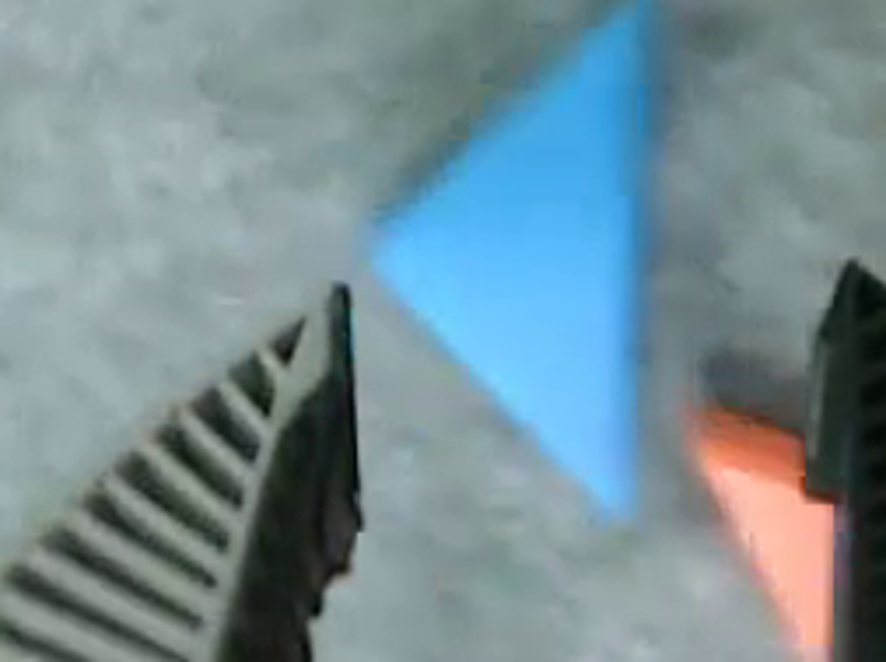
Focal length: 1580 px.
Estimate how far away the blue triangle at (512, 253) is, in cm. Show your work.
Physical size ≈ 2.4 cm
Edges: (372, 248), (642, 259)
Apparent size = √((642 − 372)² + (259 − 248)²) = 270 px
Depth = focal length × physical size / apparent size = 1580 × 2.4 / 270 = 14.0 cm
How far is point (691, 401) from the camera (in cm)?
15.0
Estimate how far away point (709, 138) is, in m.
0.145
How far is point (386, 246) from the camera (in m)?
0.141
